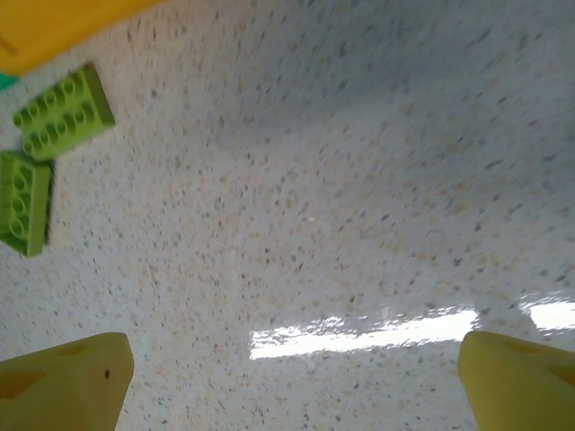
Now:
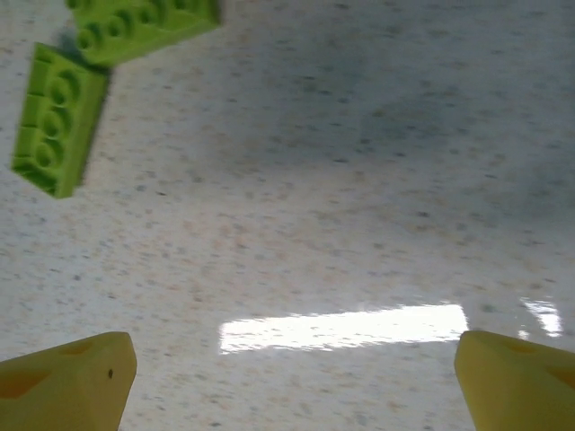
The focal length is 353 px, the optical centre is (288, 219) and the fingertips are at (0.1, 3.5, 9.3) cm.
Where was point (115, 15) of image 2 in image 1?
[45, 127]
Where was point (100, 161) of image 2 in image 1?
[57, 225]
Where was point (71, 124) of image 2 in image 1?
[30, 203]
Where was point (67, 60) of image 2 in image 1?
[20, 160]
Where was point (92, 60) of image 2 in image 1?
[37, 157]
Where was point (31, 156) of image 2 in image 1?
[9, 227]
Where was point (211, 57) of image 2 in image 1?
[113, 146]
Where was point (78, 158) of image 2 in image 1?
[42, 225]
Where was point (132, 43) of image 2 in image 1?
[59, 145]
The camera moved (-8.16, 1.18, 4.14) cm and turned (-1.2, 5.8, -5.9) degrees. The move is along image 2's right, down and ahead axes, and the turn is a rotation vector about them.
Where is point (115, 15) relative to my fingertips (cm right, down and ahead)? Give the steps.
Same point in image 1: (45, 127)
Lens distortion: small
Without the rotation = (45, 127) rotated by (1.2, -5.8, 5.9) degrees = (-1, 83)
Disparity in x = -1 − 115 = -116 px
Pixels from centre = -1 − 288 = -289 px
Depth = (focal length × move right − pixels from centre × move ahead) / disparity = (353 × (-8.16) − (-289) × 4.14) / (-116) = (-2880.48 − (-1196.46)) / (-116) = -1684.02 / (-116) = 14.5 cm
Right of the camera ≈ -7.2 cm
Down from the camera ≈ -8.5 cm
Offset = (right, down, depth) − fingertips = (-7.2, -8.5, 14.5) − (0.1, 3.5, 9.3) = (-7.3, -12.0, 5.2) cm
Would closing now pinch that exact spot? no
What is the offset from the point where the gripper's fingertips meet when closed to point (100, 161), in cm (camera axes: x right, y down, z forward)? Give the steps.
Same point in image 1: (57, 225)
Lens distortion: small
Without the rotation = (57, 225) rotated by (1.2, -5.8, 5.9) degrees = (3, 190)
Disparity in x = 3 − 100 = -97 px
Pixels from centre = 3 − 288 = -285 px
Depth = (focal length × move right − pixels from centre × move ahead) / disparity = (353 × (-8.16) − (-285) × 4.14) / (-97) = (-2880.48 − (-1179.9)) / (-97) = -1700.58 / (-97) = 17.5 cm
Right of the camera ≈ -9.5 cm
Down from the camera ≈ -2.9 cm
Offset = (right, down, depth) − fingertips = (-9.5, -2.9, 17.5) − (0.1, 3.5, 9.3) = (-9.6, -6.4, 8.2) cm
Would closing now pinch that exact spot? no
